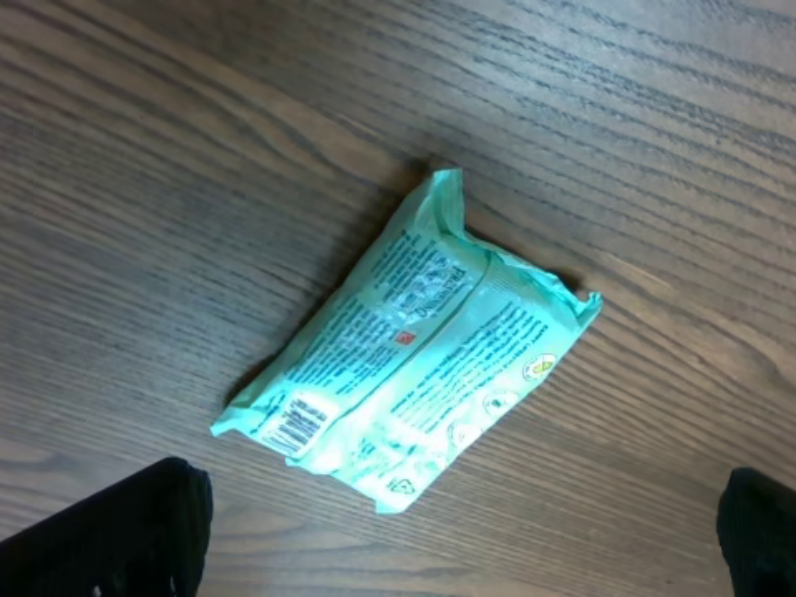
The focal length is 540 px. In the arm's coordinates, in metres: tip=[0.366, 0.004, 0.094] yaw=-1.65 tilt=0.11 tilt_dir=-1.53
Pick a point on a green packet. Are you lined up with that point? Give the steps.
Green packet: at (448, 324)
Going straight down, the gripper lands at: (429, 308)
Gap right in the picture ≈ 0.006 m
Gap up in the picture ≈ -0.007 m
Picture right, in the arm's axes = (cos(yaw), sin(yaw)) = (cos(-1.65), sin(-1.65)) = (-0.079, -0.997)
Picture up, in the arm's axes = (-sin(yaw), cos(yaw)) = (0.997, -0.079)
Move = gap right * picture right + gap up * picture up = 0.006 * (-0.079, -0.997) + (-0.007) * (0.997, -0.079) = (-0.007, -0.005) m
Goal = tip + move = (0.366, 0.004) + (-0.007, -0.005) = (0.359, -0.001) m
Distance to move = sqrt((-0.007)^2 + (-0.005)^2) = 0.009 m
Lined up (within 0.02 m)? 0.009 < 0.02, so yes
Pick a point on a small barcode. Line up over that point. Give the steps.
Small barcode: at (304, 420)
Going straight down, the gripper lands at: (429, 308)
Gap right in the picture ≈ -0.044 m
Gap up in the picture ≈ -0.046 m
Picture right, in the arm's axes = (cos(yaw), sin(yaw)) = (cos(-1.65), sin(-1.65)) = (-0.079, -0.997)
Picture up, in the arm's axes = (-sin(yaw), cos(yaw)) = (0.997, -0.079)
Move = gap right * picture right + gap up * picture up = -0.044 * (-0.079, -0.997) + (-0.046) * (0.997, -0.079) = (-0.042, 0.048) m
Goal = tip + move = (0.366, 0.004) + (-0.042, 0.048) = (0.324, 0.052) m
Distance to move = sqrt((-0.042)^2 + 0.048^2) = 0.064 m
Already lined up (within 0.02 m)? 0.064 >= 0.02, so no
